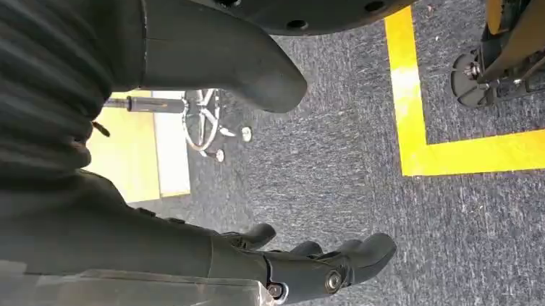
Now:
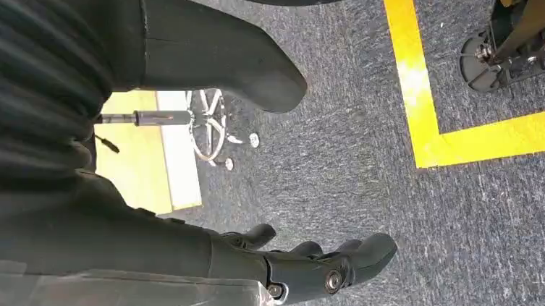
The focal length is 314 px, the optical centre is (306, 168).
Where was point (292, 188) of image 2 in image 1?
[281, 184]
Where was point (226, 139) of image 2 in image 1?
[219, 130]
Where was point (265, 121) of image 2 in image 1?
[258, 117]
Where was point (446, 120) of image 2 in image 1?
[434, 131]
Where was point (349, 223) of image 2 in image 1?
[333, 224]
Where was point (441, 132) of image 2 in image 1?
[428, 142]
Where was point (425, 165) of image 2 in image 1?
[411, 173]
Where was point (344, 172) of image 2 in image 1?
[333, 173]
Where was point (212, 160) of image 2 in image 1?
[203, 150]
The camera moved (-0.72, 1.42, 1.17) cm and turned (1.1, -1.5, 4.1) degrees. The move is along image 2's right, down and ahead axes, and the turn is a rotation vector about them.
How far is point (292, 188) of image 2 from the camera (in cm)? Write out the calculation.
In image 1: (281, 184)
Lens distortion: small
Without the rotation = (281, 184) rotated by (-1.1, 1.5, -4.1) degrees = (291, 191)
Disparity in y = 191 - 188 = 3 px, too small to triangulate
Depth ≈ 96.6 cm
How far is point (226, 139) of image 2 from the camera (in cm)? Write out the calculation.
In image 1: (219, 130)
Lens distortion: small
Without the rotation = (219, 130) rotated by (-1.1, 1.5, -4.1) degrees = (226, 142)
Disparity in y = 142 - 139 = 3 px, too small to triangulate
Depth ≈ 118.7 cm
